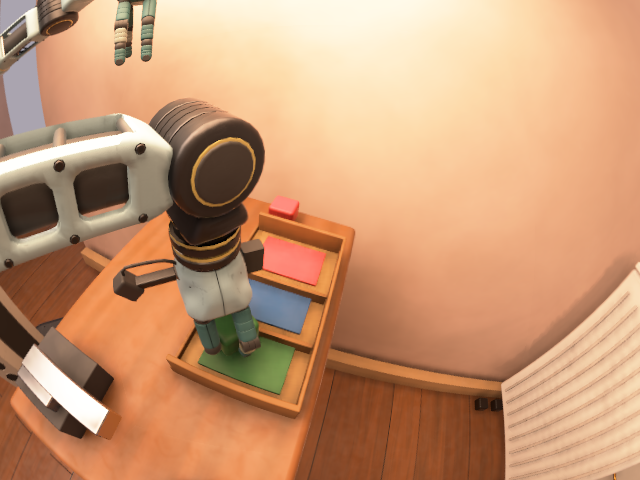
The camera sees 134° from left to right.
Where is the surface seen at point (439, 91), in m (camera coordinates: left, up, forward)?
(-0.235, 0.292, 0.448)

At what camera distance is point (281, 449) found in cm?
24.3

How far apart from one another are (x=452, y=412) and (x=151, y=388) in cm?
126.6

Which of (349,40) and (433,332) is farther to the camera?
(433,332)

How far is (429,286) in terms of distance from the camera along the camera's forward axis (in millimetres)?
770

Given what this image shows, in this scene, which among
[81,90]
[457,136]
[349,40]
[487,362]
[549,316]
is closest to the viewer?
[349,40]

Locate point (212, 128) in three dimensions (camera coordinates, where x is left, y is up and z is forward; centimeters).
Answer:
(5.6, 5.8, 12.6)

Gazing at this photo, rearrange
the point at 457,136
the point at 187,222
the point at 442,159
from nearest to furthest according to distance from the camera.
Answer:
the point at 187,222
the point at 457,136
the point at 442,159

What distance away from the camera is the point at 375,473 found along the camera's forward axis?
0.768m

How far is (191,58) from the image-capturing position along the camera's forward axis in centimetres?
49.7

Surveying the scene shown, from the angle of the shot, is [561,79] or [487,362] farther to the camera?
[487,362]

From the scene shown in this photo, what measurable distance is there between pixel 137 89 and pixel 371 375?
1343mm

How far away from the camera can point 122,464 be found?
17.4cm

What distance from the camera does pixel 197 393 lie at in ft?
0.888

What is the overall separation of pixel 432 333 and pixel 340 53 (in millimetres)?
925

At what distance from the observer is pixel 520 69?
1.192 ft

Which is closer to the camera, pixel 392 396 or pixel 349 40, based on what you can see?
pixel 349 40

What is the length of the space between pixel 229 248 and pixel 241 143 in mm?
85

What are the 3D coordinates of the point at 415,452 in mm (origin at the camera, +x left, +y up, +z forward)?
(-394, -877, 844)

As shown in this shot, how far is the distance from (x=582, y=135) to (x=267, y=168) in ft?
2.544

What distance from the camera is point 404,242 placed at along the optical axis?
694mm

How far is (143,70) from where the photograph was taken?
0.527 m

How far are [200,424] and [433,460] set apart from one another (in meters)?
1.100
